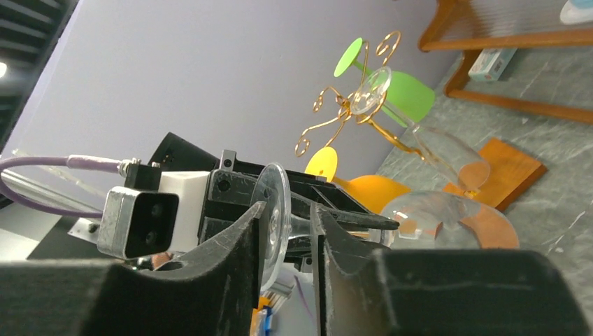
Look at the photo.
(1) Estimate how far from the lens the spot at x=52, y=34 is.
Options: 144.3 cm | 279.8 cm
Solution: 279.8 cm
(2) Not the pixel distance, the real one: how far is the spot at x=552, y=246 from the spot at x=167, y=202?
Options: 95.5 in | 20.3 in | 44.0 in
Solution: 20.3 in
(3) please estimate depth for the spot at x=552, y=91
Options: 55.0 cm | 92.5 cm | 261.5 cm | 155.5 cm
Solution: 55.0 cm
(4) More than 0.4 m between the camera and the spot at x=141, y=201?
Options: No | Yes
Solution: No
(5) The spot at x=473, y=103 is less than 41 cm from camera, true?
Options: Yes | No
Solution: No
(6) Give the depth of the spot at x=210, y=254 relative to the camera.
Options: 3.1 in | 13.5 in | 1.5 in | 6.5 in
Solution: 3.1 in
